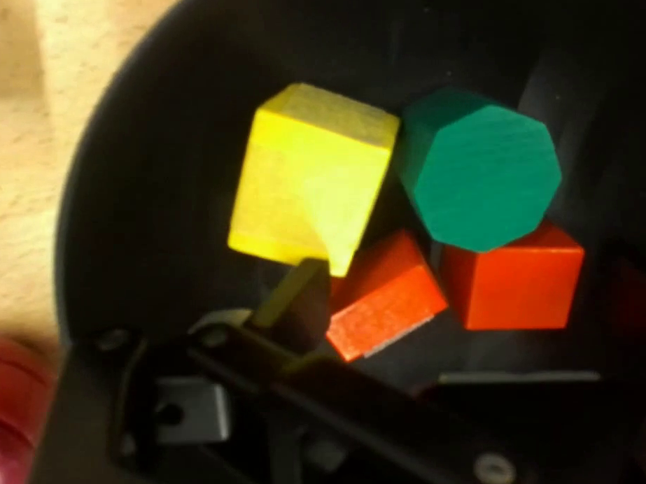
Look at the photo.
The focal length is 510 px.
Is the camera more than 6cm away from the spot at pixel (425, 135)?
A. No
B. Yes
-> B.
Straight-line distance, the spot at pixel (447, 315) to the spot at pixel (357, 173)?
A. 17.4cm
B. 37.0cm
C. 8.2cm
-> C.
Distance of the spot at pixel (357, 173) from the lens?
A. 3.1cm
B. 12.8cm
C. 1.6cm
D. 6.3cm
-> B.
